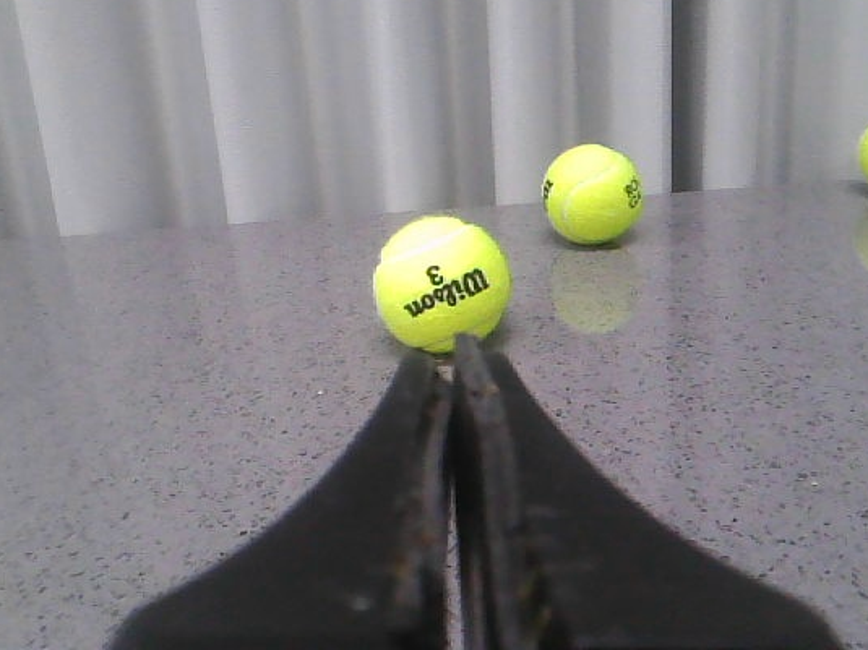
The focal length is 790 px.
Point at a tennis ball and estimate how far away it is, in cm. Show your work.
Pixel: (442, 281)
Endpoints: (379, 264), (505, 306)
Apparent size = √((505 - 379)² + (306 - 264)²) = 133 px
Real size ≈ 6.5 cm
Distance = focal length · real size / apparent size = 790 · 6.5 / 133 = 38.6 cm
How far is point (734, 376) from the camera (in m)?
0.355
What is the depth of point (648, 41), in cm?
63.9
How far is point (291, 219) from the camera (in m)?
0.682
